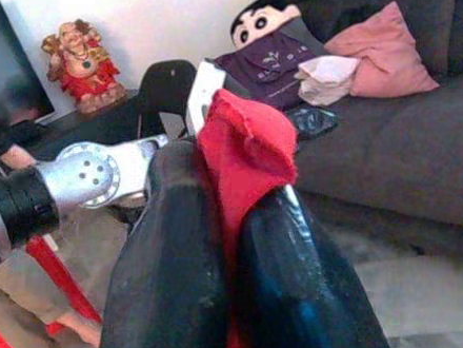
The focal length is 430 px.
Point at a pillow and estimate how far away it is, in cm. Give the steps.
Location: (390, 72)
Edge pixels: (355, 75), (414, 44)
Apparent size = √((414 − 355)² + (75 − 44)²) = 67 px
Physical size ≈ 20.5 cm
Depth = focal length × physical size / apparent size = 430 × 20.5 / 67 = 131.6 cm
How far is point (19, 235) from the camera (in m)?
0.293
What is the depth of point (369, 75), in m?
1.269
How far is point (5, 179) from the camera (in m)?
0.297
